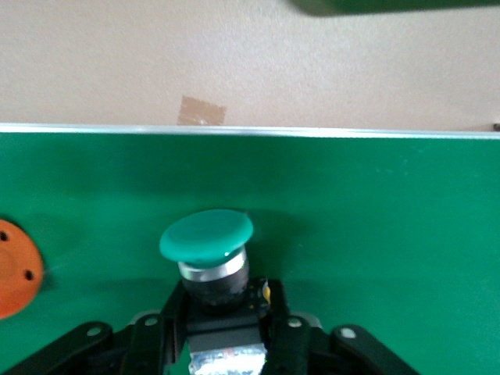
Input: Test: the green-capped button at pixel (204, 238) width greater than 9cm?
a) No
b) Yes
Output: a
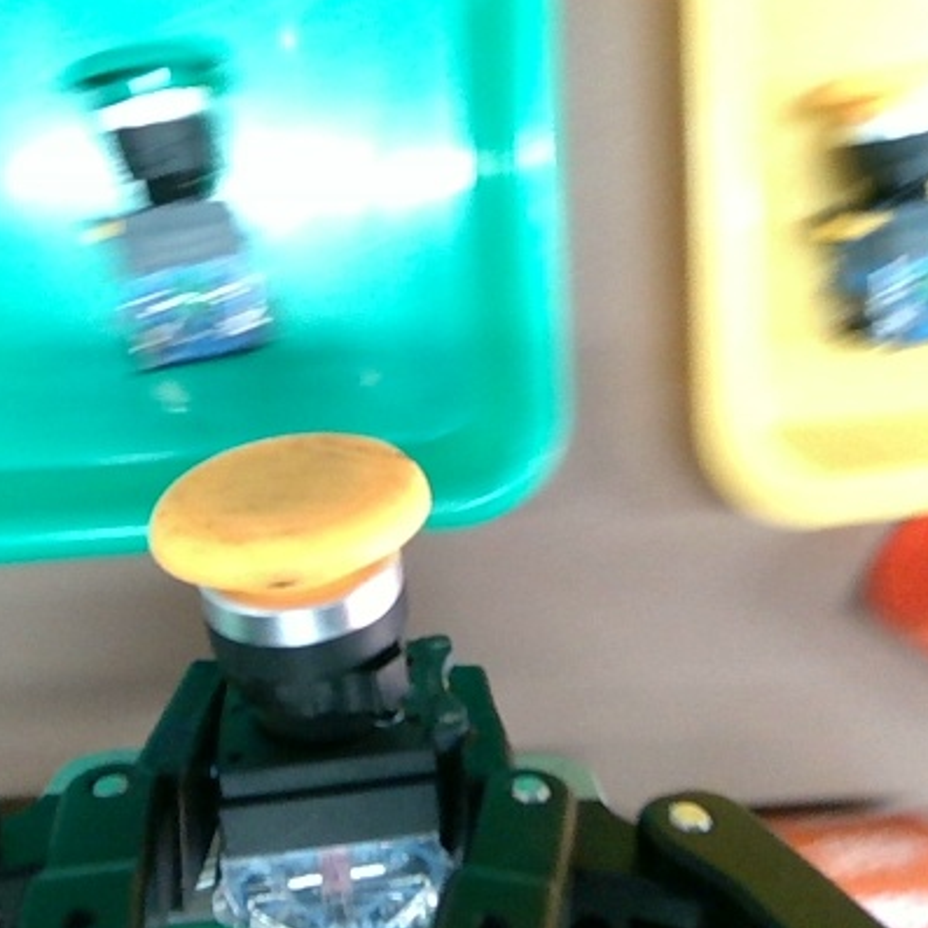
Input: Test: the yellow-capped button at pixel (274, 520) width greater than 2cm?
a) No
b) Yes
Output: b
